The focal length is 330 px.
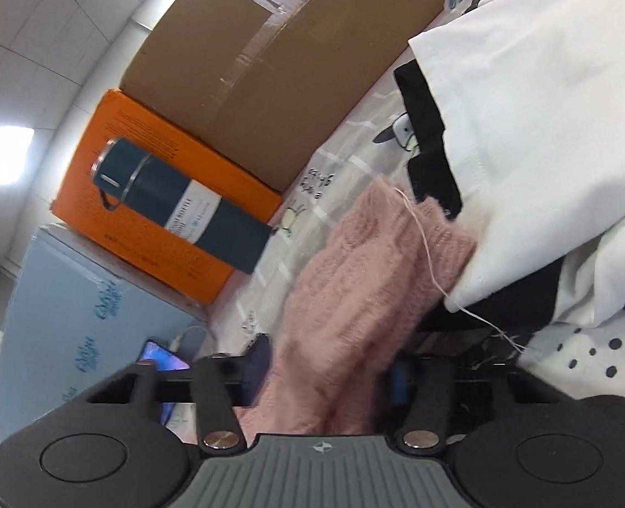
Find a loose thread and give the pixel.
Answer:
[427,253]

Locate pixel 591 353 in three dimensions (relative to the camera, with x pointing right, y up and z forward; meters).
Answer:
(0.086, -0.030, 0.075)

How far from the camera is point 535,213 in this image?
90mm

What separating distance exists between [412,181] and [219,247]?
250 millimetres

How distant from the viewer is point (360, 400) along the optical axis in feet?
0.346

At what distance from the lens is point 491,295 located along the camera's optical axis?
105mm

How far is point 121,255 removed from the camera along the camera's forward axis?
0.429m

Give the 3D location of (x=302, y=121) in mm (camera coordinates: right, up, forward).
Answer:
(-13, 171, 414)

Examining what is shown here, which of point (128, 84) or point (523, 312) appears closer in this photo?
point (523, 312)

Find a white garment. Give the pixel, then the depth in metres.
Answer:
[559, 139], 0.098 metres

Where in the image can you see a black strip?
(427,139)

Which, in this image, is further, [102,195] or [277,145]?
[277,145]

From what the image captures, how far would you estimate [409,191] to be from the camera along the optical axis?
20.4cm

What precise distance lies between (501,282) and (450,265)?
19 mm

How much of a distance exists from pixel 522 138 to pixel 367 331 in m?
0.112

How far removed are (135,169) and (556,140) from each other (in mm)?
357

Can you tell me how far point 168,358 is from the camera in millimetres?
403

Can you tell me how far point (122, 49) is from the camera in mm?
2958

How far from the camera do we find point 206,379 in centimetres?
8.3

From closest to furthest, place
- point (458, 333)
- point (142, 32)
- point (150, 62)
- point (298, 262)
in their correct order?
point (458, 333) → point (298, 262) → point (150, 62) → point (142, 32)
